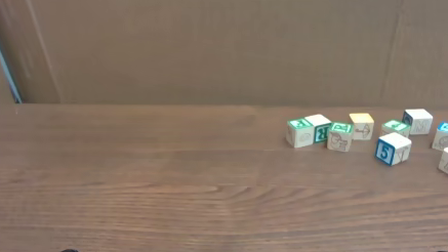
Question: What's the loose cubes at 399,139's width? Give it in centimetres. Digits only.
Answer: 4.2

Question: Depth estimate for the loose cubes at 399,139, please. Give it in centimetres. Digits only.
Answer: 42.7

